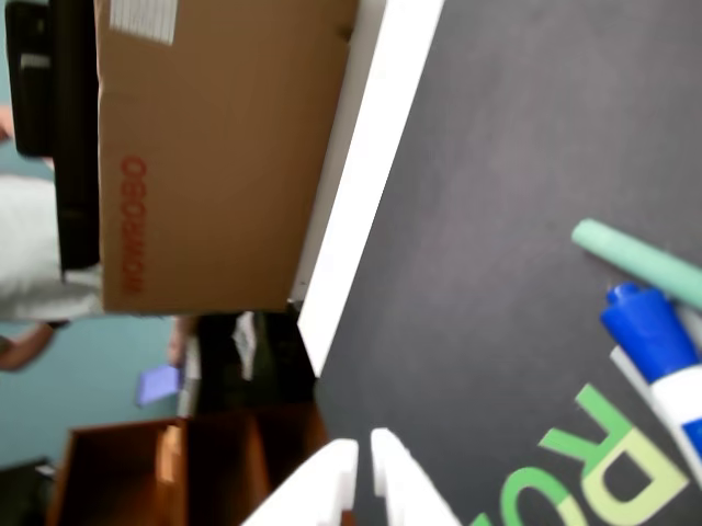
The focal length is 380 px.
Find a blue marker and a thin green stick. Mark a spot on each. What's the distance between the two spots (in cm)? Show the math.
Blue marker: pixel (659, 357), depth ≈ 10.3 cm
Thin green stick: pixel (642, 262), depth ≈ 11.5 cm
Offset across the image ≈ 2.6 cm
Depth offset = 11.5 − 10.3 = 1.2 cm
Total distance = √(offset across the image² + depth offset²) = √(2.6² + 1.2²) = 2.9 cm
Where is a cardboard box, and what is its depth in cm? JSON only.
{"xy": [221, 143], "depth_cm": 40.7}
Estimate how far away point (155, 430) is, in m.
1.47
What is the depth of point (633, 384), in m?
0.12
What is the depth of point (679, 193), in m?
0.11
